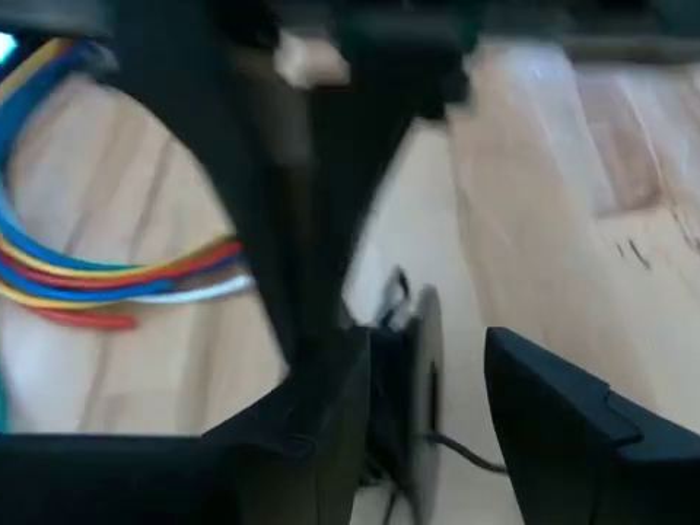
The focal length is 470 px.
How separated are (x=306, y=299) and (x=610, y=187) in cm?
16.1

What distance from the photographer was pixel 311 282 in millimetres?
106

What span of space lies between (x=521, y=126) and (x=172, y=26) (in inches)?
7.70

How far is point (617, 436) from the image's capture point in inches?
2.16

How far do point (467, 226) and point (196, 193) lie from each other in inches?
6.00

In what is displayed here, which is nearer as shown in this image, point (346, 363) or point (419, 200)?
point (346, 363)

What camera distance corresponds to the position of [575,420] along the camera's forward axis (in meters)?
0.063

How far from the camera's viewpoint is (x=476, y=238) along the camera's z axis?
20.4 centimetres

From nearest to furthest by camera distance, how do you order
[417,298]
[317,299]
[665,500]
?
[665,500], [317,299], [417,298]

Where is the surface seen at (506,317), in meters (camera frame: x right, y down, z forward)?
(0.061, 0.021, 0.179)

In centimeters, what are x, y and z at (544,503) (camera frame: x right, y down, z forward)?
(3.2, 3.9, 7.4)

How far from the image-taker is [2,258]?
0.260 meters

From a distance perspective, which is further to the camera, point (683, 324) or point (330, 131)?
point (683, 324)

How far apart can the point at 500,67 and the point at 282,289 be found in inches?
8.91

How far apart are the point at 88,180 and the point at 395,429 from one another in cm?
26.6

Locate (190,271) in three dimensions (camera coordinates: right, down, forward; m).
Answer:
(-0.073, 0.004, 0.221)

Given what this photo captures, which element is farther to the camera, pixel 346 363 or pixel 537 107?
pixel 537 107

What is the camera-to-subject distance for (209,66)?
0.279ft

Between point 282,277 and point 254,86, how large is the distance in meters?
0.040

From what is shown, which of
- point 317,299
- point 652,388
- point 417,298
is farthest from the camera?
point 417,298

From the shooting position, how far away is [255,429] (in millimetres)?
60

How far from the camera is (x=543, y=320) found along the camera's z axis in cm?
17.4

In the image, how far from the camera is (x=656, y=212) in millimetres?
188
